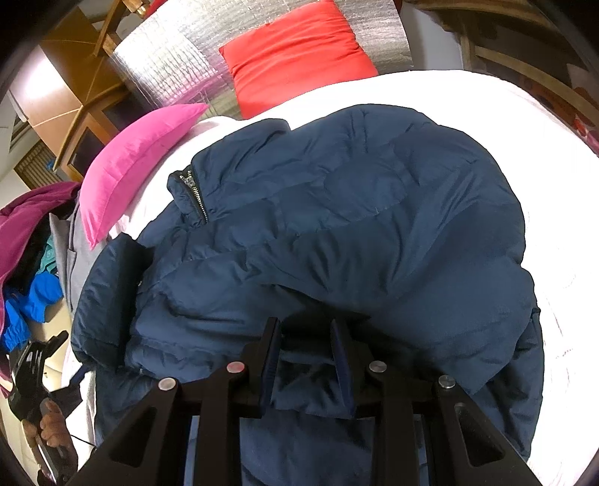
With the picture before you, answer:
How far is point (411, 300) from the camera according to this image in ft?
0.32

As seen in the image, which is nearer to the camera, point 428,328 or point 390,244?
point 428,328

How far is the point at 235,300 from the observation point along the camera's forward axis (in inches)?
5.67

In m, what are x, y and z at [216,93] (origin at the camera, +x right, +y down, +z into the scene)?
(-0.331, -0.646, 0.652)

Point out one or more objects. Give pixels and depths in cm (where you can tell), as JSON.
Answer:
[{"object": "shiny silver panel", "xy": [164, 63]}, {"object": "dark blue puffy jacket", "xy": [337, 209], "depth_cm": 15.1}, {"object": "pale pink blanket", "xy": [553, 209]}, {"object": "pink pillow", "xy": [131, 160], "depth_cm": 33.6}, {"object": "red pillow", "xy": [295, 56]}]

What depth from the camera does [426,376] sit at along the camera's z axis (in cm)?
8.4

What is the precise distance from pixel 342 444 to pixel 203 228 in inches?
8.17

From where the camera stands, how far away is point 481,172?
9.0cm

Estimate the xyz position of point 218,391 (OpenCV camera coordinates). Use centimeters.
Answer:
(-2.7, 4.2, 6.3)

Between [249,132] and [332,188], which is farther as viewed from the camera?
[249,132]

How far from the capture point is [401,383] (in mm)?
65

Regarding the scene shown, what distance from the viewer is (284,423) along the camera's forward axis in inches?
3.84

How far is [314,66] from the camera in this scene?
0.43 metres

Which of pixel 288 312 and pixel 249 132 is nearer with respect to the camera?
pixel 288 312

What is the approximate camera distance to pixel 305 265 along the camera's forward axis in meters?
0.14

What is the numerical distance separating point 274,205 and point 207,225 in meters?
0.08

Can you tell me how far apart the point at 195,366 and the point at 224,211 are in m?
0.15

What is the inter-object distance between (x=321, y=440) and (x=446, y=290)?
0.300ft
